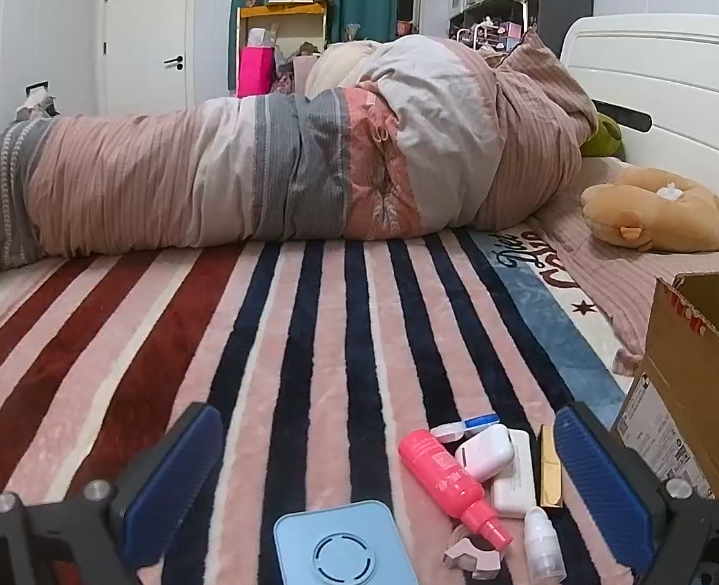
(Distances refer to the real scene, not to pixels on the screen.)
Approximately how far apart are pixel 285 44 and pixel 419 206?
8.017ft

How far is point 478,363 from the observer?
16.05 inches

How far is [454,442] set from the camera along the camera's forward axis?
31.4 centimetres

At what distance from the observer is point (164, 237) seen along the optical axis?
0.580 metres

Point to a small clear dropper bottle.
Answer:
(543, 547)

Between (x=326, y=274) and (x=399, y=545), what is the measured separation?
41.6 cm

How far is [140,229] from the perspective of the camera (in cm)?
55.7

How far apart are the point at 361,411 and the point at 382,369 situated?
6.1 centimetres

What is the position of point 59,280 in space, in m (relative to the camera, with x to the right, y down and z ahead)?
(-0.504, -0.019, 0.522)

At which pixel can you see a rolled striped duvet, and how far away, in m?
(261, 169), 0.563 m

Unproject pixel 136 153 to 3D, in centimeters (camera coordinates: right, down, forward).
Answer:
(-34.8, -21.1, 51.3)

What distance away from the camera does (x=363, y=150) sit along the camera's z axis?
0.592 metres

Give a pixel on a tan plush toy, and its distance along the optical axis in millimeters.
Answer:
(658, 211), 456 millimeters

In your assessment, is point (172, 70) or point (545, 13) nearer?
point (545, 13)

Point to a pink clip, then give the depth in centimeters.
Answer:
(474, 560), 21.0 centimeters

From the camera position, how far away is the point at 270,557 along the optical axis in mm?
223

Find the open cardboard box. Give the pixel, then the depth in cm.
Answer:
(706,389), 16.8 cm

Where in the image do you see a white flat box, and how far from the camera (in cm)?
(514,476), 26.8 cm

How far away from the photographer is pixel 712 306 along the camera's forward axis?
8.90 inches

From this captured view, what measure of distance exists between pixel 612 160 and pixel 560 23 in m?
0.847

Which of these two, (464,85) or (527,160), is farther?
(527,160)

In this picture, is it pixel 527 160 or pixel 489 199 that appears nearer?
pixel 527 160

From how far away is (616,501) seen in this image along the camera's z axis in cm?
6.6
